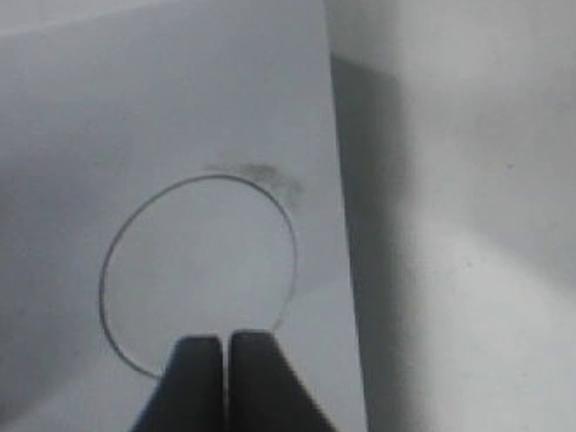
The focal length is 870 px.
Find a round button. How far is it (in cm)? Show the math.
Location: (199, 263)
Edges: (101, 306), (290, 230)
Apparent size = sqrt((290 - 101)^2 + (306 - 230)^2) = 204 px
Real size: about 3.3 cm
Distance from the camera = focal length * real size / apparent size = 870 * 3.3 / 204 = 14.1 cm
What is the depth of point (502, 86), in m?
0.133
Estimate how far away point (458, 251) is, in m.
0.151
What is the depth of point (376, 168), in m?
0.167
